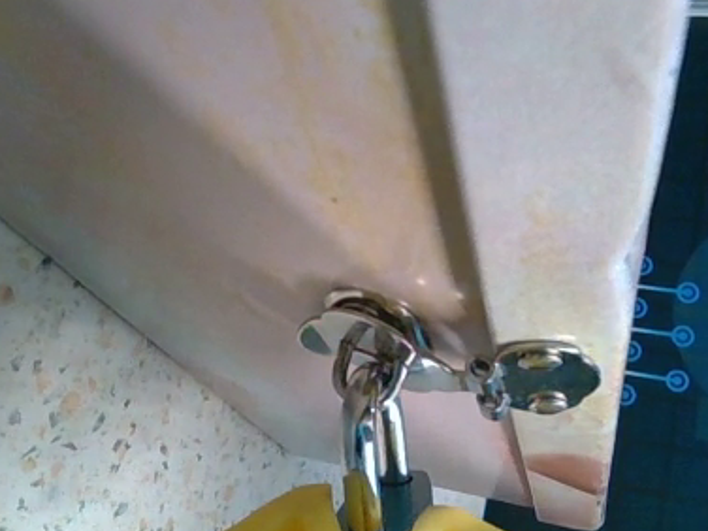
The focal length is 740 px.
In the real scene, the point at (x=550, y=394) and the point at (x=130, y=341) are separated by 8.3 cm, point to point.
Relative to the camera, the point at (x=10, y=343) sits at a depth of 11.0 cm.
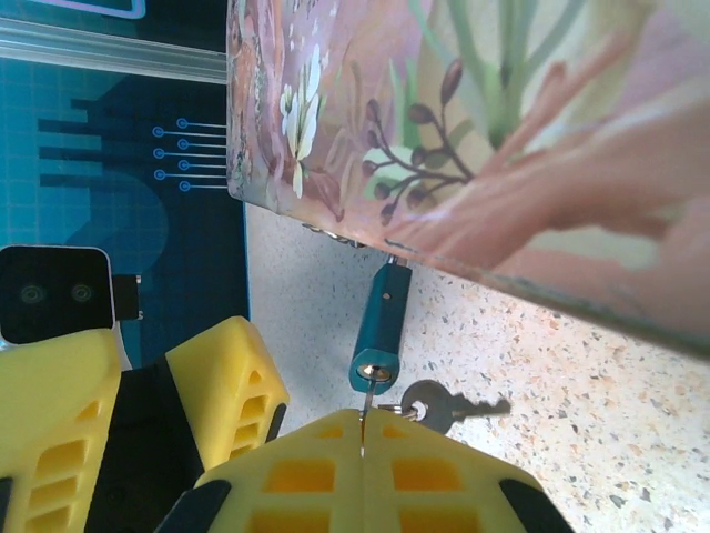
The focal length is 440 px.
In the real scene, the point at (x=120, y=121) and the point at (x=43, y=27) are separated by 15.9 cm, point to point.
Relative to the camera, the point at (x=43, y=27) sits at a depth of 65.0 cm.
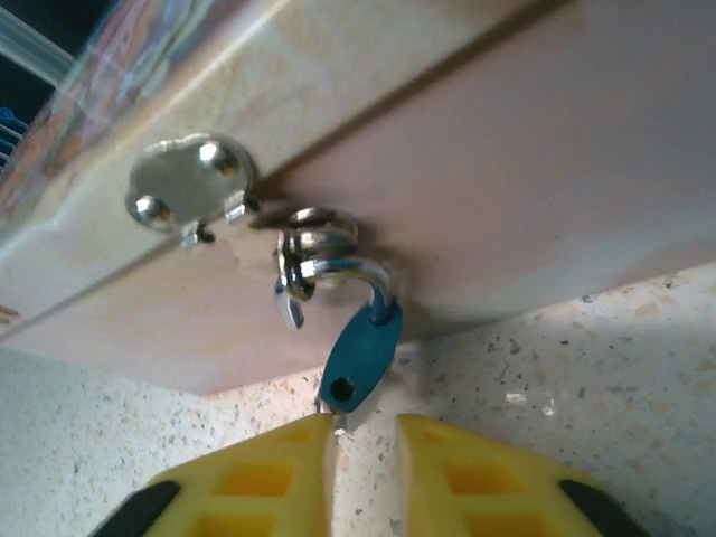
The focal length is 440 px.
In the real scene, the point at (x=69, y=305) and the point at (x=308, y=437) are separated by 6.1 cm, point to point.
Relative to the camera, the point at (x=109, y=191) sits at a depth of 6.3 cm.
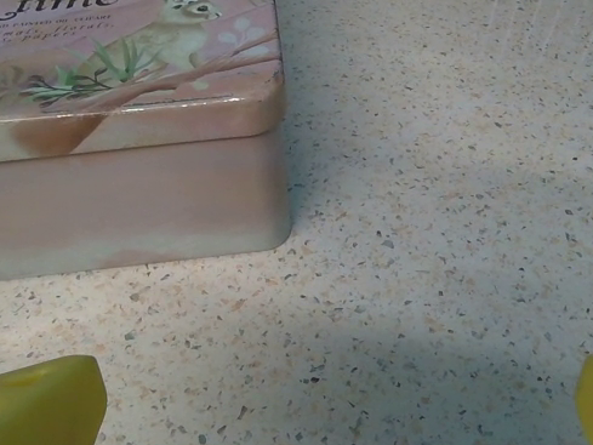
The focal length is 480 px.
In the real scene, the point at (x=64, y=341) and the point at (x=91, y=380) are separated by 11.1 cm, point to point.
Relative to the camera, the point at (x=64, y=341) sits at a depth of 19.3 cm.
